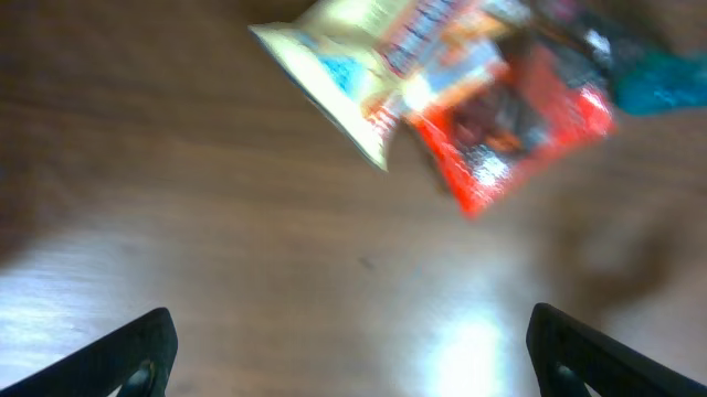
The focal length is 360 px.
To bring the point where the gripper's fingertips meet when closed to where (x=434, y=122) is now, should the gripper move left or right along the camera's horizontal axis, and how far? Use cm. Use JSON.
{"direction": "right", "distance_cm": 6.9}

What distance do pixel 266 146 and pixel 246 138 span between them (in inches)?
0.71

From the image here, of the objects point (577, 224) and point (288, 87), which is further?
point (577, 224)

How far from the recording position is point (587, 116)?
31.4 centimetres

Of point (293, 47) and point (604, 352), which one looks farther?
point (293, 47)

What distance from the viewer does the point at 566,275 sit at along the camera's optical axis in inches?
14.92

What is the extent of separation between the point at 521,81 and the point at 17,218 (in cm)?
43.7

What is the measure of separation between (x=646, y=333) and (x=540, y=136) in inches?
12.29

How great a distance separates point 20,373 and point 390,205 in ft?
1.227

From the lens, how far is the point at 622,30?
0.335 meters

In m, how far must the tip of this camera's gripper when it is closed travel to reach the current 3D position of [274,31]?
0.222

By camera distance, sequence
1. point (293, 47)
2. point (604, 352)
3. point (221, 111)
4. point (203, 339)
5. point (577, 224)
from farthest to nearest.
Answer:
point (577, 224) > point (203, 339) > point (221, 111) > point (293, 47) > point (604, 352)

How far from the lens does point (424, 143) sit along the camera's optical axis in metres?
0.330

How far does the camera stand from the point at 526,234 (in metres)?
0.364

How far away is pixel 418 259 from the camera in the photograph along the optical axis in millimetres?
355

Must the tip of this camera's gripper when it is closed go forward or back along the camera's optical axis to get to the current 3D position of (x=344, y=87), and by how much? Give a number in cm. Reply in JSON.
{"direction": "forward", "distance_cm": 15.8}

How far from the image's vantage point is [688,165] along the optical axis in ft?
1.217

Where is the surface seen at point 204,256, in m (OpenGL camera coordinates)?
(-0.137, -0.052, -0.328)

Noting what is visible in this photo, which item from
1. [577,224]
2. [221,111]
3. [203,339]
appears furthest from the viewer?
[577,224]

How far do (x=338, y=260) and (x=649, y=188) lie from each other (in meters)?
0.332

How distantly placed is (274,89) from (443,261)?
22.8 cm

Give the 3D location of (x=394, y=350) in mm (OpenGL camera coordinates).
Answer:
(42, -156, -371)

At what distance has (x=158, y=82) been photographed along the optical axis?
0.969 feet

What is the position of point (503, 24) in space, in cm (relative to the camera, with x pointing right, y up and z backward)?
(11.9, 14.0, -28.4)

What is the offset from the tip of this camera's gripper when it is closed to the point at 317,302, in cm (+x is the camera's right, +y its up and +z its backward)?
(-3.5, -6.7, -25.5)

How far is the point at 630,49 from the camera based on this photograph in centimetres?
34.0

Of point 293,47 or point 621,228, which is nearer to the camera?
point 293,47
